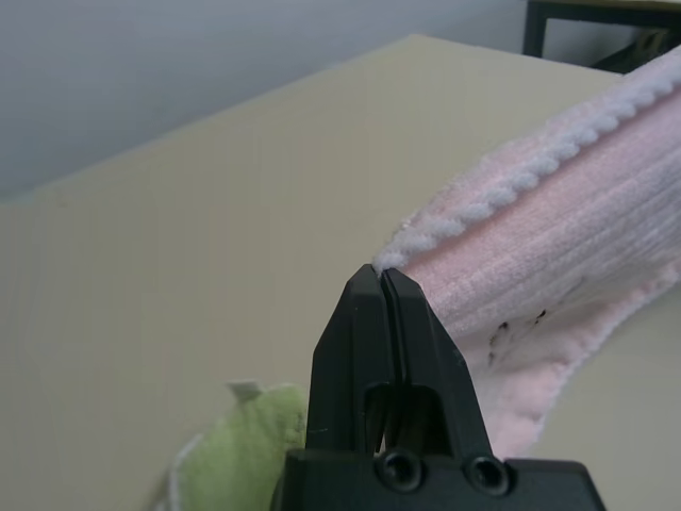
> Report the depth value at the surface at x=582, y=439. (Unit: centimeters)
around 29.6 cm
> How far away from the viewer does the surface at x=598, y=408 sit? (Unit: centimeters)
around 30.9 cm
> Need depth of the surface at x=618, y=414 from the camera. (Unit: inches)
around 12.1 in
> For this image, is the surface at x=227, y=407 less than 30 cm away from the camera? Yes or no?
no
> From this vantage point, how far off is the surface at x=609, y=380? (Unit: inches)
around 12.6 in
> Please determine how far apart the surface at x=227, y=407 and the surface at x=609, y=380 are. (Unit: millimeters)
around 308 mm
